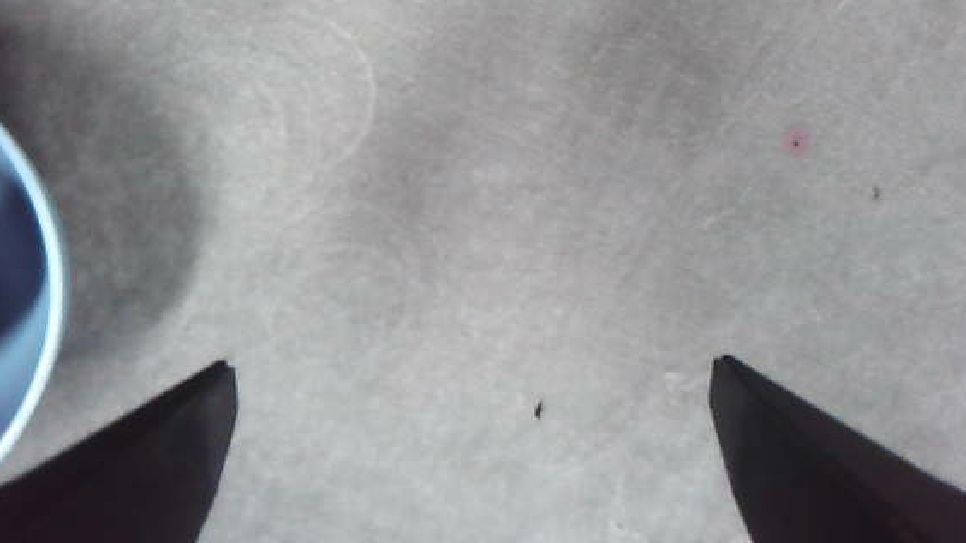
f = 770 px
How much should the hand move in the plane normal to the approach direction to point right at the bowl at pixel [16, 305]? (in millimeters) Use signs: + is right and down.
(-128, 34)

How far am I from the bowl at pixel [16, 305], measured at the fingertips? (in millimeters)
159

